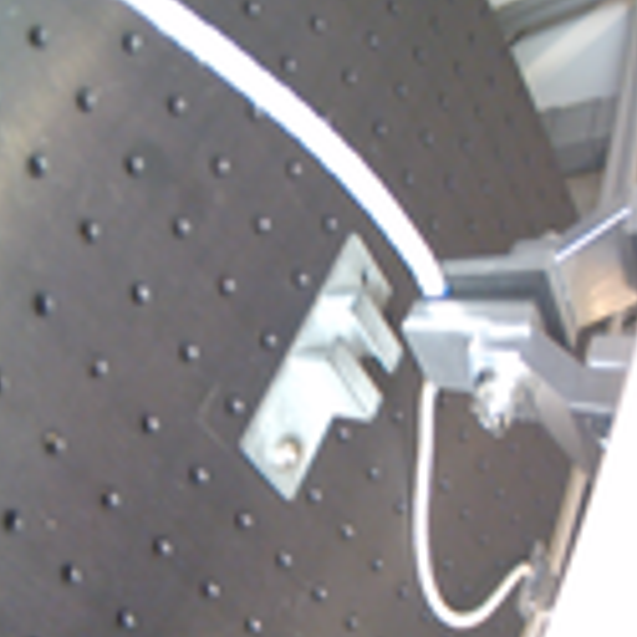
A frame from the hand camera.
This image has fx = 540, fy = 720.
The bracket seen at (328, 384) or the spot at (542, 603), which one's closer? bracket seen at (328, 384)
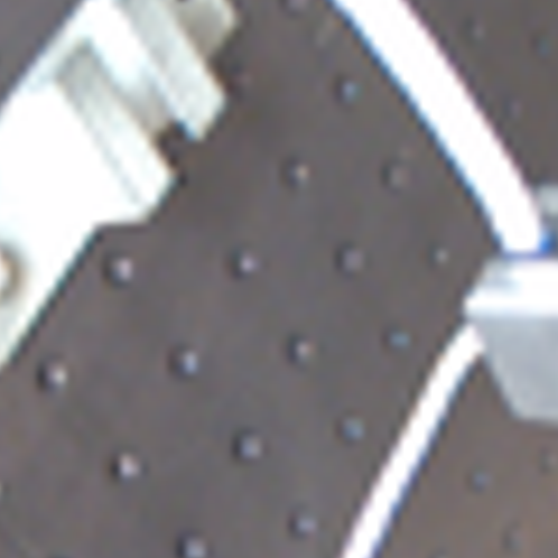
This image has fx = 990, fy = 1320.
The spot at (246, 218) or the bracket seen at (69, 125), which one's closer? bracket seen at (69, 125)
